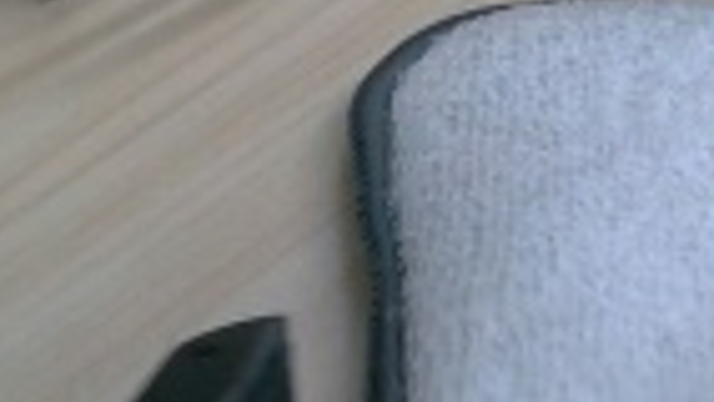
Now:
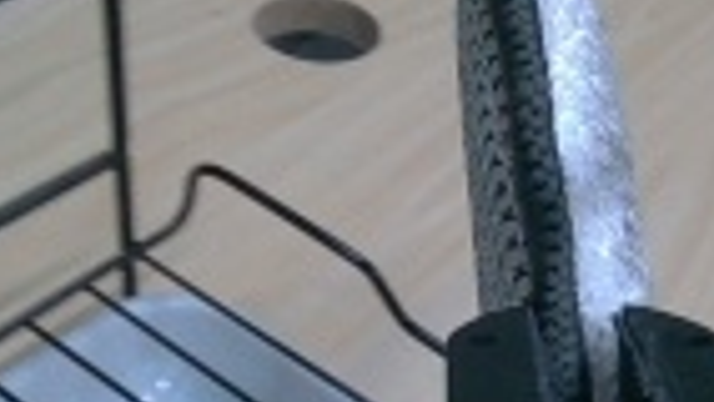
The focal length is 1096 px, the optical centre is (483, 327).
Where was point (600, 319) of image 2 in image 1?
moved
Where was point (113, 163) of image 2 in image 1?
out of view
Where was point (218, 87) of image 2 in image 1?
out of view
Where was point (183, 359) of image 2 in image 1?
out of view
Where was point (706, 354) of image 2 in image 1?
on the gripper
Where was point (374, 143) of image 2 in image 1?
out of view
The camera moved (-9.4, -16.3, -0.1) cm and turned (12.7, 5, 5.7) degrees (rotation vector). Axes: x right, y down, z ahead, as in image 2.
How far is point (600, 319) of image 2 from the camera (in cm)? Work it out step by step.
In image 1: it moved, so can't triangulate
Estimated depth ≈ 11.6 cm
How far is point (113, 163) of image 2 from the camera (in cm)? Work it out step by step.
In image 1: out of view, so can't triangulate
Estimated depth ≈ 26.1 cm
